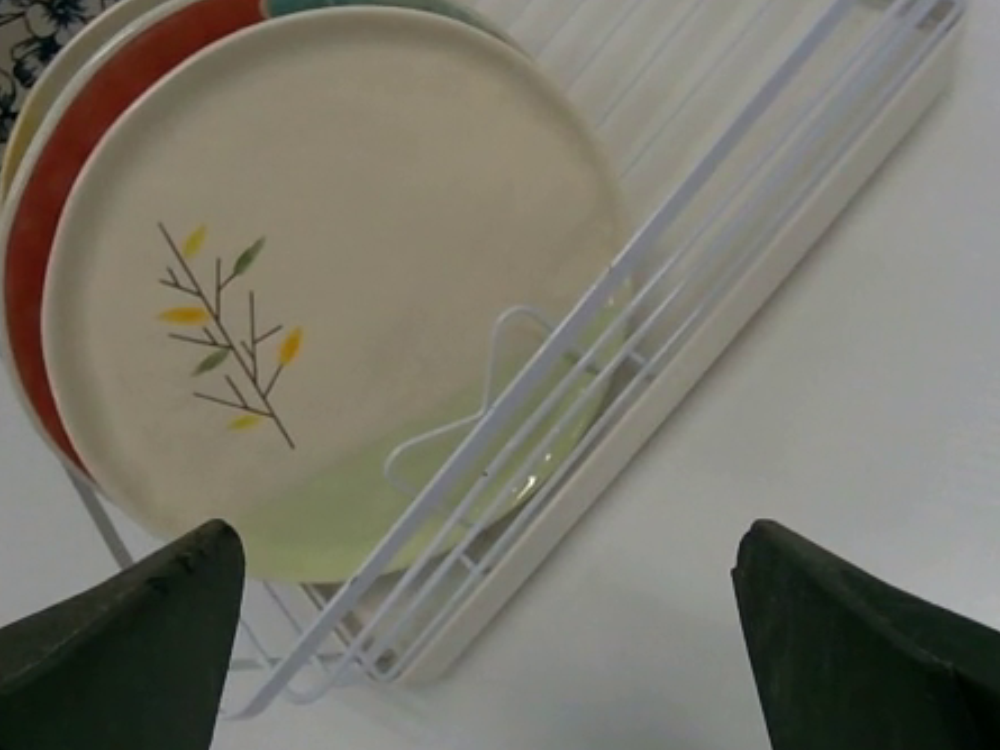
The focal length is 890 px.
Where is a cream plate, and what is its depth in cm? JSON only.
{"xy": [295, 250], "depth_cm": 28.9}
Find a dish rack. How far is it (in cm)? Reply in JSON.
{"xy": [749, 59], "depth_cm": 40.9}
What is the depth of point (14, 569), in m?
0.571
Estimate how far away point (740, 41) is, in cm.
41.4
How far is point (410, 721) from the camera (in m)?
0.407
